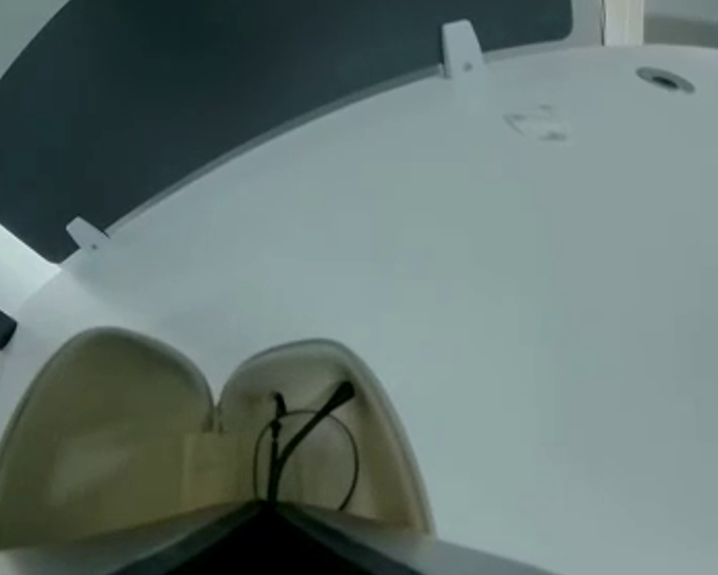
Q: I'd like the distance from the camera to point <175, 304>. (Unit: cm)
A: 22.6 cm.
Q: distance from camera to point <69, 135>? (Unit: cm)
A: 26.2 cm.
Q: How much distance separates the camera from point <428, 322>? (Unit: cm)
A: 16.1 cm.
Q: Of point <194, 63> and point <123, 165>, which has the smaller depth?
A: Point <194, 63>.
Q: Tell me if point <221, 167> is nearer to the camera than 18 cm.
A: Nope.
Q: What's the camera depth reading for point <21, 366>? (Unit: cm)
A: 26.0 cm.
